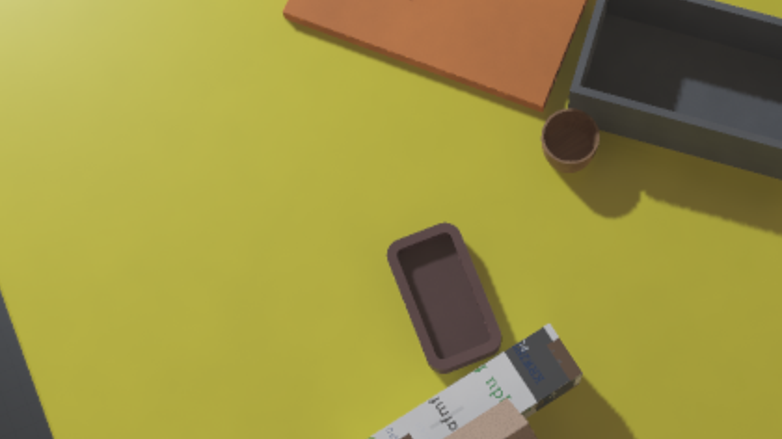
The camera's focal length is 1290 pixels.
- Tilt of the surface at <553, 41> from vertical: 90 deg
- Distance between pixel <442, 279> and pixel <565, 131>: 116 millimeters
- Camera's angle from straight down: 17 deg
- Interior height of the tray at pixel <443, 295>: 9 millimeters
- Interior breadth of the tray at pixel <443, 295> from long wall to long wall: 33 millimeters
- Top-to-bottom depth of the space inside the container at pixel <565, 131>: 22 millimeters
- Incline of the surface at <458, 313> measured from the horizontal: 0 deg
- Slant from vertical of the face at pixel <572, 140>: 89 deg
